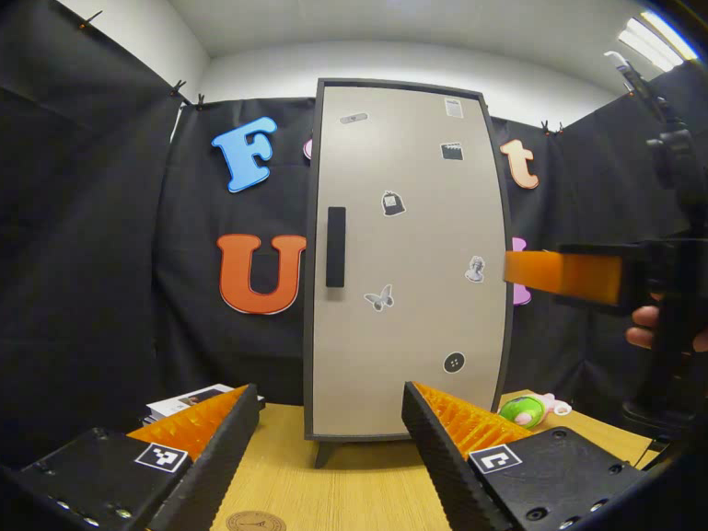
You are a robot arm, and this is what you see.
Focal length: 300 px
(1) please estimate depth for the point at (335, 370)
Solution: Approximately 48.7 cm
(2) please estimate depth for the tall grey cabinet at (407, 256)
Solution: Approximately 50.3 cm
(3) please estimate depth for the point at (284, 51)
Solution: Approximately 137.9 cm
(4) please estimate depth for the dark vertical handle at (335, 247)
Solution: Approximately 48.2 cm
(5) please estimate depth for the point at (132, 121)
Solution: Approximately 64.3 cm
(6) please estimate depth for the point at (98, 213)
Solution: Approximately 59.2 cm
